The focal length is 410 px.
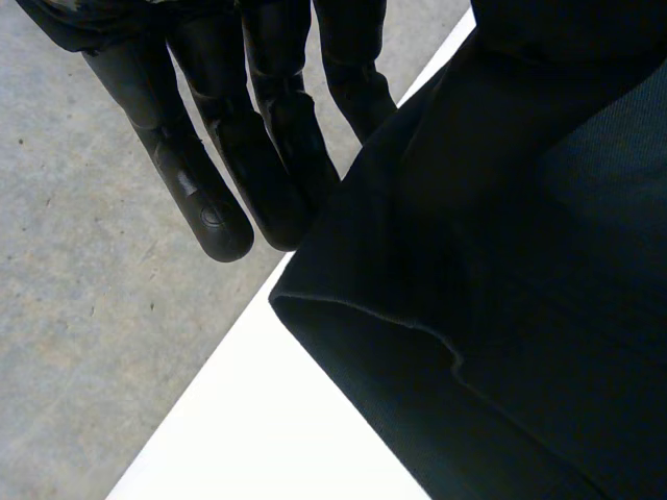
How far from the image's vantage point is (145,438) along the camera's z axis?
0.521 meters

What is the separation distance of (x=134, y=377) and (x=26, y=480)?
0.157 m

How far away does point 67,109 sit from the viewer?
1.481 ft

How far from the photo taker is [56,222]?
0.459 metres

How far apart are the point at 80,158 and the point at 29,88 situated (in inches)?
3.32

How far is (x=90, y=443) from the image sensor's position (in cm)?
49.5

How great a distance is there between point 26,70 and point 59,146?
0.082 meters

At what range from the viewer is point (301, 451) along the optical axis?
341 mm

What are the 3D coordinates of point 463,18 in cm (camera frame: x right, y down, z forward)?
(21.0, -38.5, 66.2)

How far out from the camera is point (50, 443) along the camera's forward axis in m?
0.477

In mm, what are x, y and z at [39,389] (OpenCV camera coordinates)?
(-341, 157, 468)

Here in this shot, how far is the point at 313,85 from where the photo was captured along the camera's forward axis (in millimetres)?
573

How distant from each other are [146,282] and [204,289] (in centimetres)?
7.1

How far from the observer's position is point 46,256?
1.502 feet

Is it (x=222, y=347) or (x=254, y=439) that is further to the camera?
(x=222, y=347)

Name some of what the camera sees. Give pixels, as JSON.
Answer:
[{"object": "shorts", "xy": [521, 259]}]
